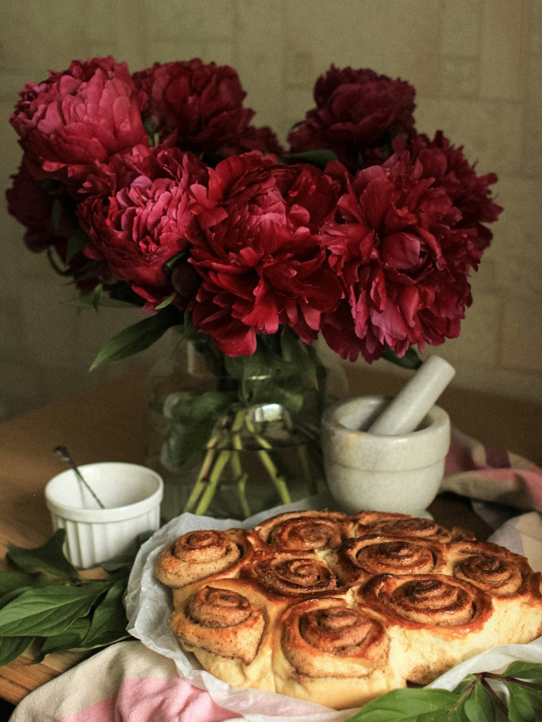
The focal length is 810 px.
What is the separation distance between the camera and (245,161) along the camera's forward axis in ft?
1.87

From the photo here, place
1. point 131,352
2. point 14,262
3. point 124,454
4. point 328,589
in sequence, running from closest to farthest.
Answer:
point 328,589, point 131,352, point 124,454, point 14,262

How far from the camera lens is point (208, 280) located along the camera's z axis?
55 centimetres

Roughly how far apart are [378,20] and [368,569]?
2.65ft

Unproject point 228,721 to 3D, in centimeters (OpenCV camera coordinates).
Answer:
(-2, 21, 46)

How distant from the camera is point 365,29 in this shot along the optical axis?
43.1 inches

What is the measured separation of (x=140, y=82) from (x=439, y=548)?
1.45ft

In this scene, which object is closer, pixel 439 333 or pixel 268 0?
pixel 439 333

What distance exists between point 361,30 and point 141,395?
574 mm

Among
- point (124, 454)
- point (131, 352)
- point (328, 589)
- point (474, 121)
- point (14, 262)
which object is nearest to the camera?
point (328, 589)

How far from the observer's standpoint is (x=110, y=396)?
3.49 feet

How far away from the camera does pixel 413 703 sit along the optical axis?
441mm

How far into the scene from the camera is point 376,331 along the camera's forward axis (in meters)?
0.58

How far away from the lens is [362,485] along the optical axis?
661 mm

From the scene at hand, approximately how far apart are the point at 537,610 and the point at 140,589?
0.27 metres

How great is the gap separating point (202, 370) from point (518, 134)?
0.55 meters

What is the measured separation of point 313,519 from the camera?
0.61 meters

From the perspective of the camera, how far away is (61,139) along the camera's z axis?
1.91ft

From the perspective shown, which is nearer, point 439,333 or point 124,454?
point 439,333

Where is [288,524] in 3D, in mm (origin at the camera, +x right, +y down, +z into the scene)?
(13, 122, 605)

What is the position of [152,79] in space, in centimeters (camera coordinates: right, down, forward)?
(-10, -23, 66)

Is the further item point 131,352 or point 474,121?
point 474,121

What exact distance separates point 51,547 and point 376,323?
319mm
